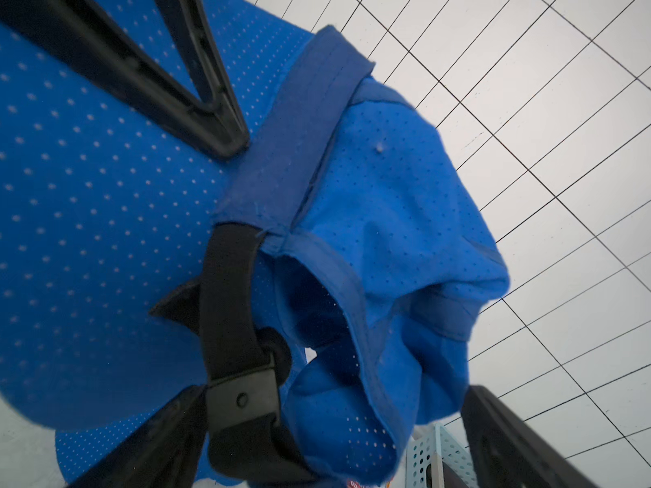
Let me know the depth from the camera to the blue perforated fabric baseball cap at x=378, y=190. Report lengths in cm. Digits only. 10
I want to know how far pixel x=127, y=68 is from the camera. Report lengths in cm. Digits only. 7
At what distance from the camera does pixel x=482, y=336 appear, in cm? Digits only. 50
